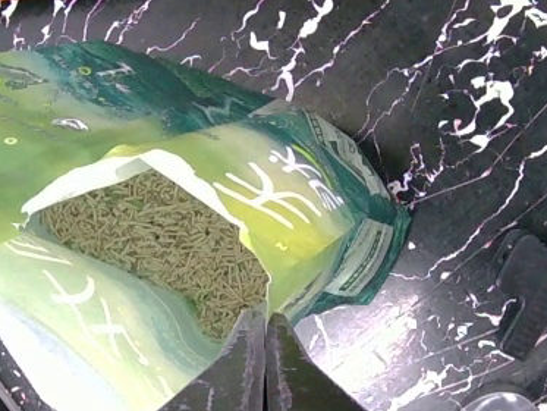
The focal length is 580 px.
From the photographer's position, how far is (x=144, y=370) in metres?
0.151

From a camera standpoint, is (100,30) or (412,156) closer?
(412,156)

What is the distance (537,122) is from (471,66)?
50mm

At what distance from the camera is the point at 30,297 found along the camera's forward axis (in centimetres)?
14.5

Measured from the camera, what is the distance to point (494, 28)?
0.342 meters

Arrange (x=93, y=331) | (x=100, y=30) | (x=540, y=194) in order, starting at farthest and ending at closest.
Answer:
(x=100, y=30) > (x=540, y=194) > (x=93, y=331)

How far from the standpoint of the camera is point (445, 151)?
1.147ft

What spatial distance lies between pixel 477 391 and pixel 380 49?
218 mm

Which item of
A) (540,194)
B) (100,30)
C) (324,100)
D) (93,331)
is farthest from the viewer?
(100,30)

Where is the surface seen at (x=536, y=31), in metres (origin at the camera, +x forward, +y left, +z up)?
(0.335, -0.150, 0.099)

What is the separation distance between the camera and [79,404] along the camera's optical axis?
15.0cm

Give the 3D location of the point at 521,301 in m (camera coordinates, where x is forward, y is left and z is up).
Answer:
(0.325, -0.142, -0.055)

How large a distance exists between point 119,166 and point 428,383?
27.5 cm

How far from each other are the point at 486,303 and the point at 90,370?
26.2cm

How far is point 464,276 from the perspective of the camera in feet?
1.134

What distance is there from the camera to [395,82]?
1.176ft

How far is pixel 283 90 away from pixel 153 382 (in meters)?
0.263

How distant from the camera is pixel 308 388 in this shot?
92 millimetres

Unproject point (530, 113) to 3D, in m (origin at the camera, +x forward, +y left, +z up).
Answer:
(0.335, -0.148, 0.052)

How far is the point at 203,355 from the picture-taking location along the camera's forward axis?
164mm

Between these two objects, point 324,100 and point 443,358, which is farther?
point 324,100

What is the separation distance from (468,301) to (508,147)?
0.094m
